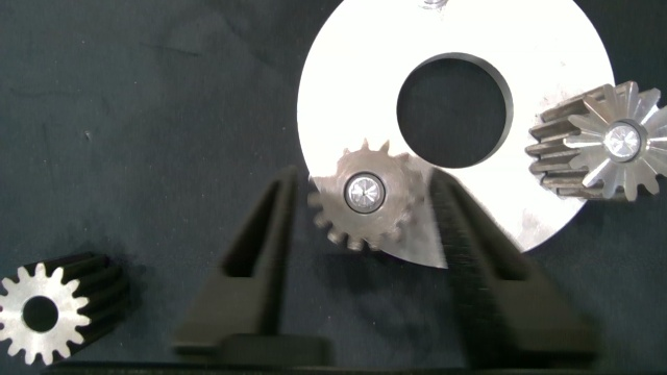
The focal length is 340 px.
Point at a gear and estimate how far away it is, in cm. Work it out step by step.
Location: (364, 195)
Edge pixels: (339, 162), (401, 236)
Apparent size = sqrt((401 - 339)^2 + (236 - 162)^2) = 97 px
Real size: about 3.5 cm
Distance from the camera = focal length * real size / apparent size = 340 * 3.5 / 97 = 12.3 cm
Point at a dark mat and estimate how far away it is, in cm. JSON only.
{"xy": [157, 126], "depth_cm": 15.9}
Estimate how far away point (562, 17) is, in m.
0.138
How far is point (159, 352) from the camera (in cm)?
16.0
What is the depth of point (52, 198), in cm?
16.1
